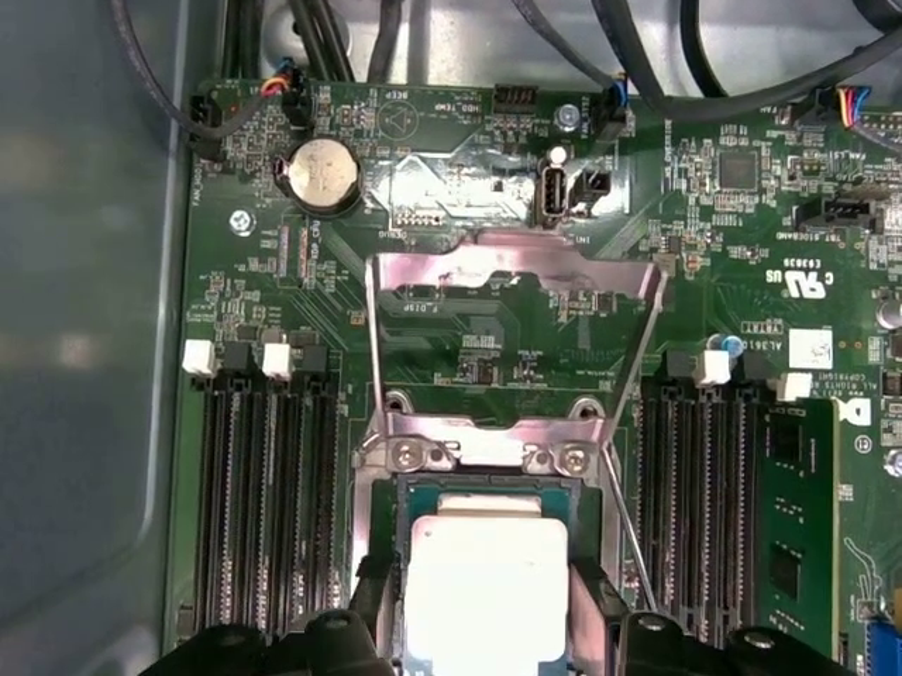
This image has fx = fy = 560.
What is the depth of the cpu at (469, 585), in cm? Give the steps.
True span ≈ 4.4 cm
Endpoints: (403, 585), (568, 585)
Apparent span = 568 - 403 = 165 px
Distance = focal length * true span / apparent span = 560 * 4.4 / 165 = 14.9 cm
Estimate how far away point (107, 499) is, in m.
0.13
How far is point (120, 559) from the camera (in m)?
0.14
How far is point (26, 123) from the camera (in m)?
0.10
